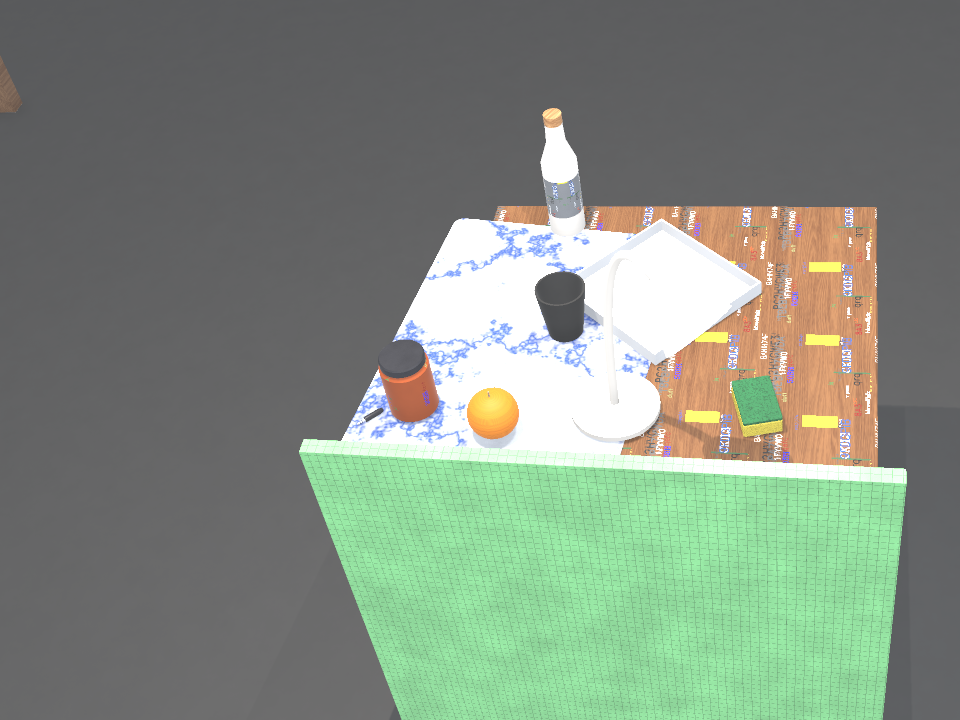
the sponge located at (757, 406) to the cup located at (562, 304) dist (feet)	1
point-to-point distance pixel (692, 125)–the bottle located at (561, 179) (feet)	5
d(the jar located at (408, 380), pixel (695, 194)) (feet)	5
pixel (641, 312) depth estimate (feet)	7
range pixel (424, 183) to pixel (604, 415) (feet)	6
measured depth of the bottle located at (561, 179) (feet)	7
